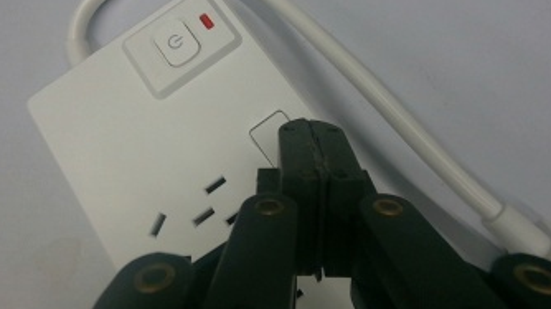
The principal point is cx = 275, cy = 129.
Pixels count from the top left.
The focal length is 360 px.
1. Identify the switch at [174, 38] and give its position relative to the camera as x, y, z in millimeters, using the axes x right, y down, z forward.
(-37, -33, 130)
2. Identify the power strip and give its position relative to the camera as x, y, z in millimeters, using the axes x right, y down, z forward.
(-41, -4, 126)
